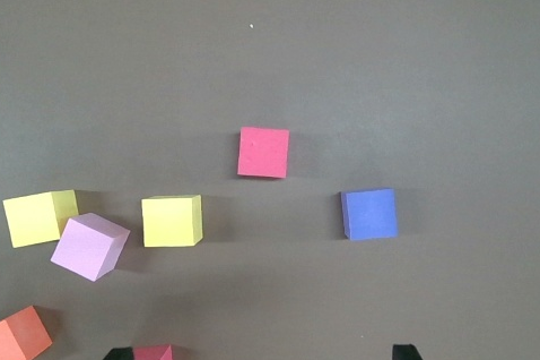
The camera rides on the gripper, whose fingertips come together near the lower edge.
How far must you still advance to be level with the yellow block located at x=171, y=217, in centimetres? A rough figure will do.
38 cm
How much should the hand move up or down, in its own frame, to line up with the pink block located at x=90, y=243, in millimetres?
Down by 45 mm
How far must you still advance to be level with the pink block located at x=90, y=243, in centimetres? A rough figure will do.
37 cm
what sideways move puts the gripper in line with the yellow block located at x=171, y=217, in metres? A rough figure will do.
Left by 0.14 m
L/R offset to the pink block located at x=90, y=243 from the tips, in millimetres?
Left by 236 mm
